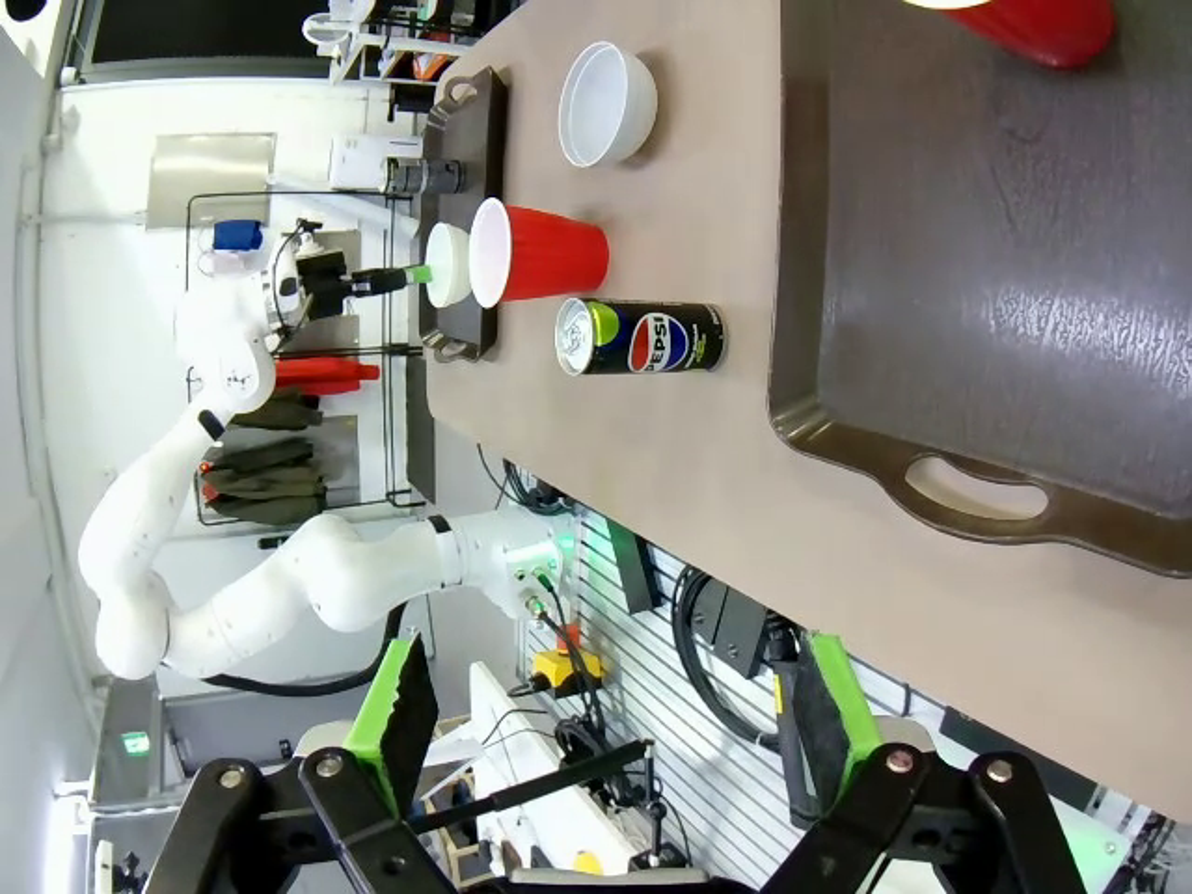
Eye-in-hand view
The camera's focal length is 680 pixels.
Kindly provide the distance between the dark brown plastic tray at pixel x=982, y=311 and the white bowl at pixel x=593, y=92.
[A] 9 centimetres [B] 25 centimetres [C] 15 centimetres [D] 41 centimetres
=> [D] 41 centimetres
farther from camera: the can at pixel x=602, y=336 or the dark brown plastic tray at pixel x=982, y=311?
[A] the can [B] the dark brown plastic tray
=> [A] the can
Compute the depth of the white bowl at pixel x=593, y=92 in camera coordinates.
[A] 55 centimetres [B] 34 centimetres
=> [A] 55 centimetres
